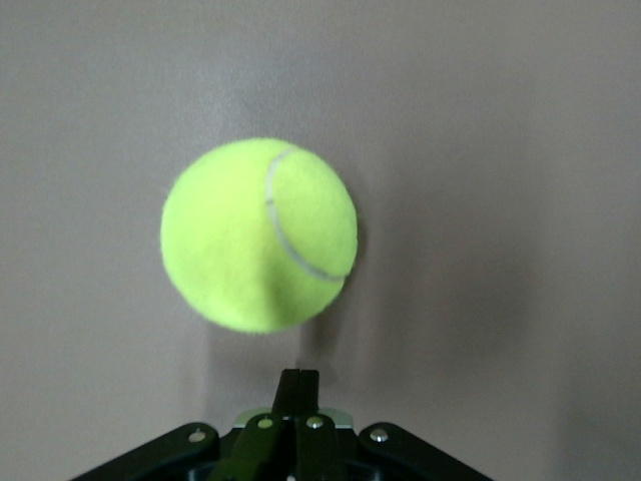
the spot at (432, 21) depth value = 16 cm.
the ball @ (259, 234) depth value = 12 cm.
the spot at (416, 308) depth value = 17 cm.
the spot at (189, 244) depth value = 12 cm.
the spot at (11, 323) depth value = 17 cm.
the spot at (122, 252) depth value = 17 cm.
